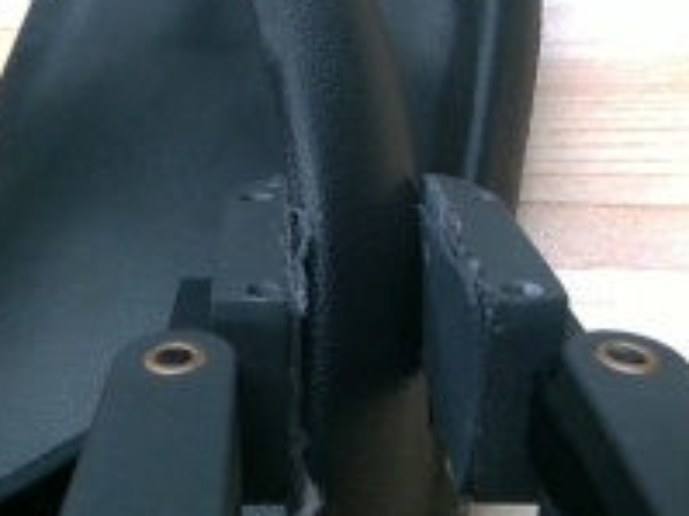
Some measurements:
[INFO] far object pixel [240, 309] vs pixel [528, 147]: pixel [528, 147]
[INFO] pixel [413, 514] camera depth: 3.8 in
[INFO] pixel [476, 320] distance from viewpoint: 3.0 in
